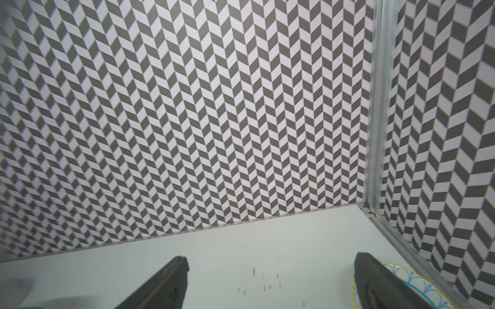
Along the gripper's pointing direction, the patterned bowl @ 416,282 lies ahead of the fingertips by 9.2 centimetres.
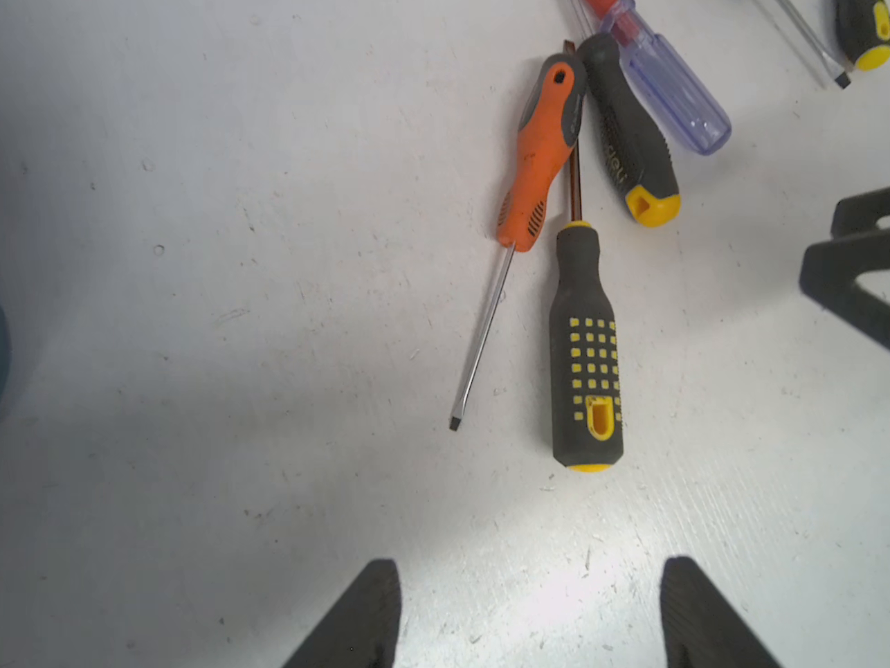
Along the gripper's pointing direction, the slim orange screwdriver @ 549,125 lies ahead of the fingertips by 14.8 centimetres.
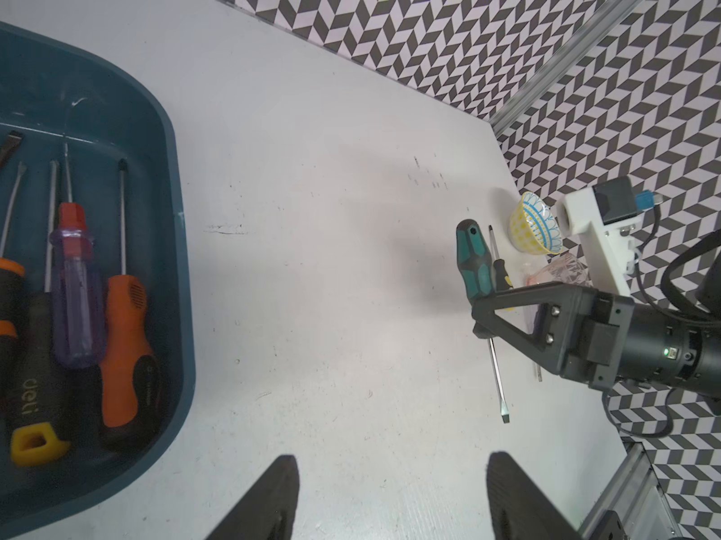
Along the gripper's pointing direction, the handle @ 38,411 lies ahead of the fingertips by 4.9 centimetres.
